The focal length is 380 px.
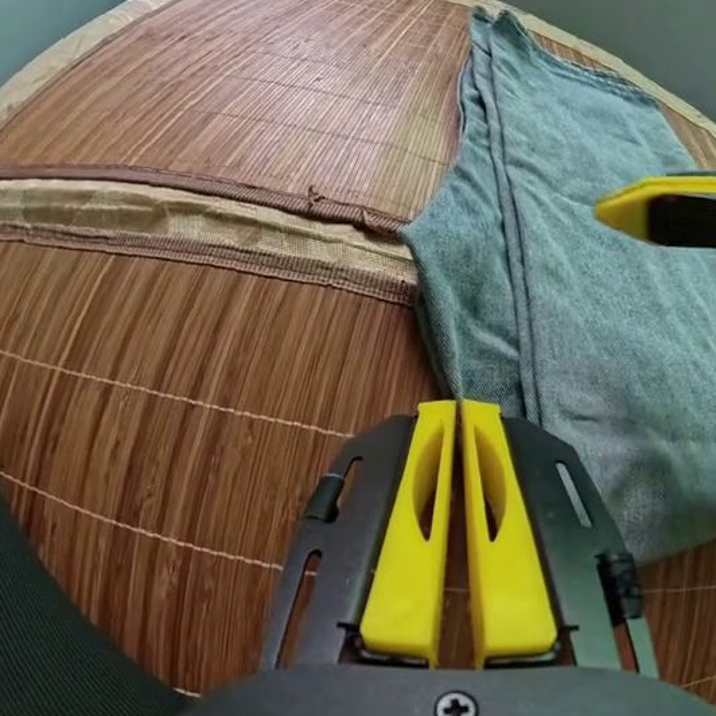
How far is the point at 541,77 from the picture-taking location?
35.9 cm

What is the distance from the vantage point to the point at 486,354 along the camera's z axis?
18.9 cm

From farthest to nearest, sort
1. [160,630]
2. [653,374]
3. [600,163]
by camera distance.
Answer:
[600,163] → [653,374] → [160,630]

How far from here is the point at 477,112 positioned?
296 mm

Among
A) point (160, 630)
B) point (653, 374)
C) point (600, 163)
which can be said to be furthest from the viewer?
point (600, 163)

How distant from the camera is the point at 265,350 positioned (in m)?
0.193

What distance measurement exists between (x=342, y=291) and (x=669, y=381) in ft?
0.697

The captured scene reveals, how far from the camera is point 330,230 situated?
231mm

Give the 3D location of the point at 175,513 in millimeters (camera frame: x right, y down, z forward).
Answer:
(-89, 68, 161)

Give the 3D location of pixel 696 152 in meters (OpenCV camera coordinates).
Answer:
(0.552, -0.396, 0.437)

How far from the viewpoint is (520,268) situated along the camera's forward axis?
212mm

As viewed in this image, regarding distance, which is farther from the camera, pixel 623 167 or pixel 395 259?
pixel 623 167

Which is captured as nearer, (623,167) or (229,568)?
(229,568)

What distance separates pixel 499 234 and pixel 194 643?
0.925 feet

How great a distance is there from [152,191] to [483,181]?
0.745ft

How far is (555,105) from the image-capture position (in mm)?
337

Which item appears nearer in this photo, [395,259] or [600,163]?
[395,259]

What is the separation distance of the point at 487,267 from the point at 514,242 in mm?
32

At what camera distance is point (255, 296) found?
20.5 centimetres

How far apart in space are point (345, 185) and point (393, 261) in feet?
0.251

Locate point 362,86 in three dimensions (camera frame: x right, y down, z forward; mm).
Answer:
(-10, -258, 320)

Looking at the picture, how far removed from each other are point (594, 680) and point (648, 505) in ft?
0.556

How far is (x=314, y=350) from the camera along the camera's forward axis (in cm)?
19.3
